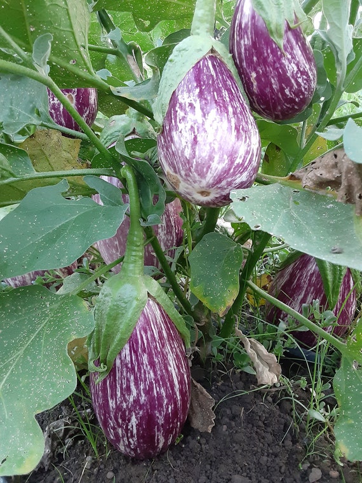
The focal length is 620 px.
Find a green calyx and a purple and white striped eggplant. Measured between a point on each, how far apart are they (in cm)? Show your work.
Green calyx: at (126, 295), depth ≈ 57.1 cm
Purple and white striped eggplant: at (145, 388), depth ≈ 58.3 cm
Difference across the image ≈ 9.0 cm
Depth difference = 58.3 − 57.1 = 1.2 cm
Straight-line distance = √(difference across the image² + depth difference²) = √(9.0² + 1.2²) = 9.1 cm
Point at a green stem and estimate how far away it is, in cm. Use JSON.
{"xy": [134, 229], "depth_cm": 58.4}
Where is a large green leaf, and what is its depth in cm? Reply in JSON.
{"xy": [304, 222], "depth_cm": 49.0}
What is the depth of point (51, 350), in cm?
54.3
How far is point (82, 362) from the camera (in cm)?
73.0
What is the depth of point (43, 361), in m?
0.54
